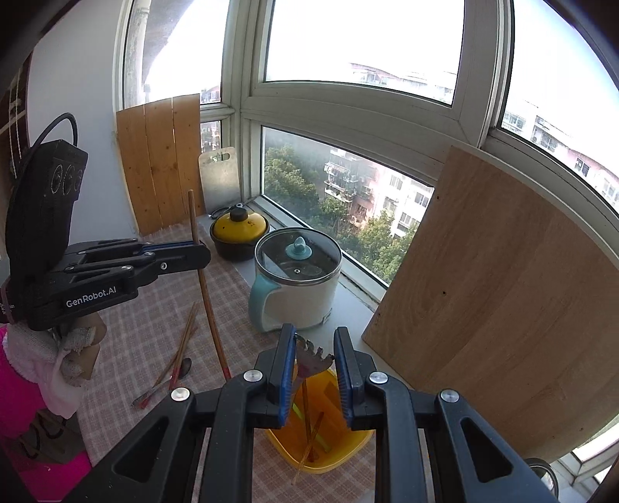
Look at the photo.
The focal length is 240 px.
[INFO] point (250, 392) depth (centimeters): 7
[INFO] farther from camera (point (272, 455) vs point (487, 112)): point (272, 455)
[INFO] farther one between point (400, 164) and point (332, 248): point (332, 248)
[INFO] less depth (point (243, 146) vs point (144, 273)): point (144, 273)
